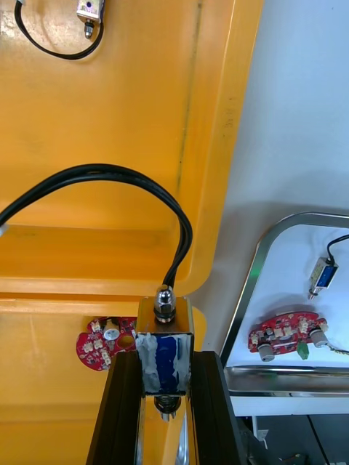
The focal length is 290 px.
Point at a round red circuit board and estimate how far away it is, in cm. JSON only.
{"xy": [285, 333], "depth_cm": 32.3}
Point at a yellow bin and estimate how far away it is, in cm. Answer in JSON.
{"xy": [172, 94], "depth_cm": 21.1}
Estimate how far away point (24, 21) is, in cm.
18.3
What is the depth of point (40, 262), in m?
0.216
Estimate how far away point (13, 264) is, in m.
0.212
